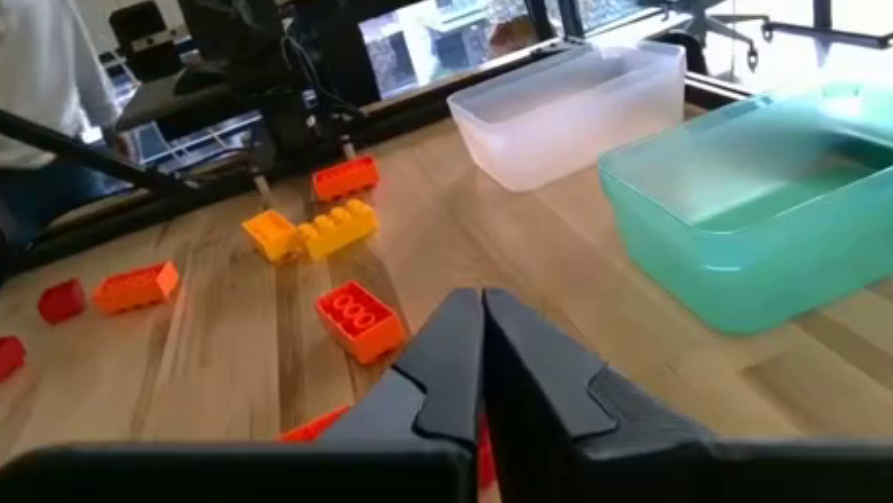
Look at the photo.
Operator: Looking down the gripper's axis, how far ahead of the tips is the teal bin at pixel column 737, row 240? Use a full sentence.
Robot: Only counting the approach direction, the teal bin at pixel column 737, row 240 is forward of the fingertip plane by 164 mm.
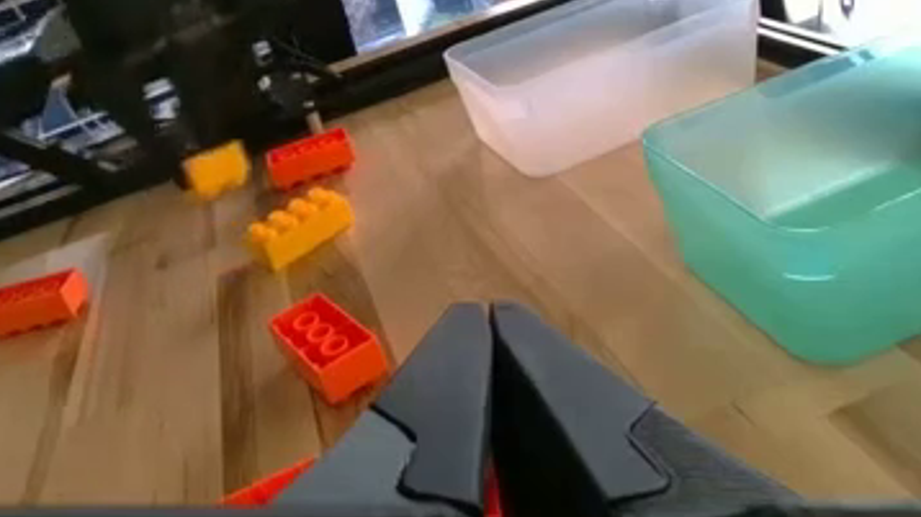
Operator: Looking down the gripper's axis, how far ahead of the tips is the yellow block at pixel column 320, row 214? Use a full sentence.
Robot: Only counting the approach direction, the yellow block at pixel column 320, row 214 is forward of the fingertip plane by 402 mm.
